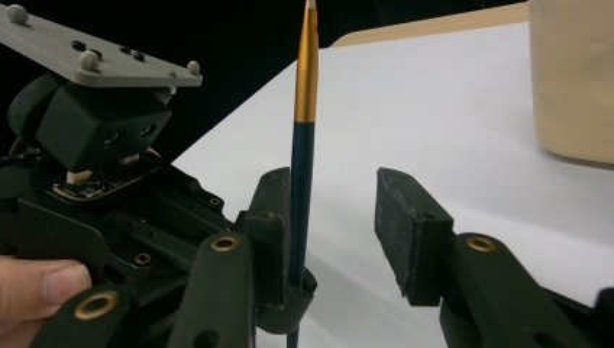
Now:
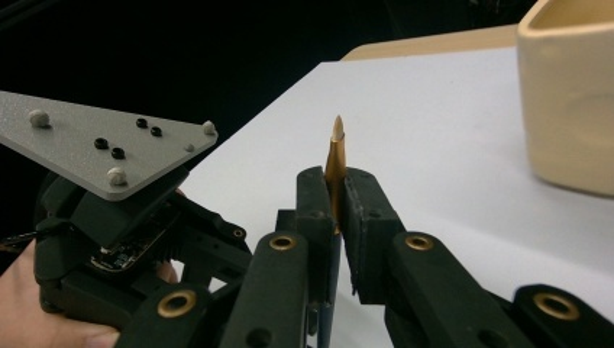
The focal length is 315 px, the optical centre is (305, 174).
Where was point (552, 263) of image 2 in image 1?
[570, 242]
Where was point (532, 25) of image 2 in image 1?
out of view
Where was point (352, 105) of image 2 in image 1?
[342, 89]
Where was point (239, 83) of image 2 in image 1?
[225, 77]
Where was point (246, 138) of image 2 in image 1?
[231, 128]
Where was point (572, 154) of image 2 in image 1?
[590, 121]
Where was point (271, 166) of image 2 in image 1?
[257, 154]
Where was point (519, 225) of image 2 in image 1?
[529, 203]
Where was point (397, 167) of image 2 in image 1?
[392, 149]
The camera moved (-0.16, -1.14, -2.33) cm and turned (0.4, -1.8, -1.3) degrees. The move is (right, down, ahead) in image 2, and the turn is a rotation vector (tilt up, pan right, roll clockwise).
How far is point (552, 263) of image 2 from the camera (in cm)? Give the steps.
Same point in image 1: (570, 242)
Lens distortion: small
Without the rotation = (570, 242) rotated by (-0.4, 1.8, 1.3) degrees = (586, 253)
Parallax in x = 586 - 552 = 34 px
Pixels from centre = 586 - 305 = 281 px
Depth = (focal length * move right - pixels from centre * move ahead) / parallax = (315 * (-0.16) - 281 * (-2.33)) / 34 = (-50.4 - (-654.73)) / 34 = 604.33 / 34 = 17.8 cm
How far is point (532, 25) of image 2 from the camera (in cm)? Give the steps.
Same point in image 1: out of view, so can't triangulate
Depth ≈ 16.3 cm
